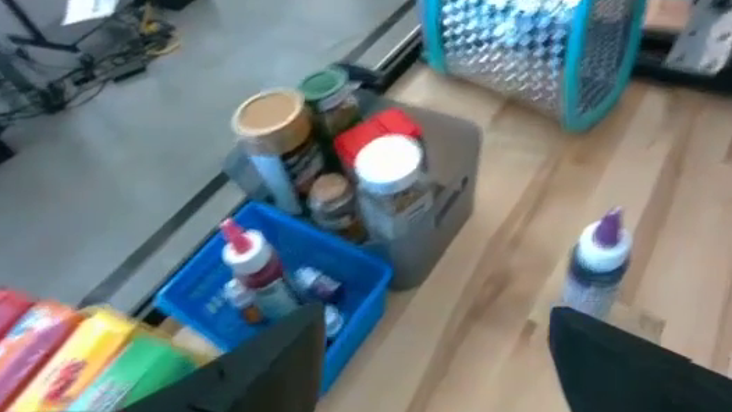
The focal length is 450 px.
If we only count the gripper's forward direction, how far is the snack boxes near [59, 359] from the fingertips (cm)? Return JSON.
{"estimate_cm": 10.4}
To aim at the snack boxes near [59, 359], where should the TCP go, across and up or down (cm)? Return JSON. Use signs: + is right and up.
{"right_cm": -19.0, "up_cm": -8.3}
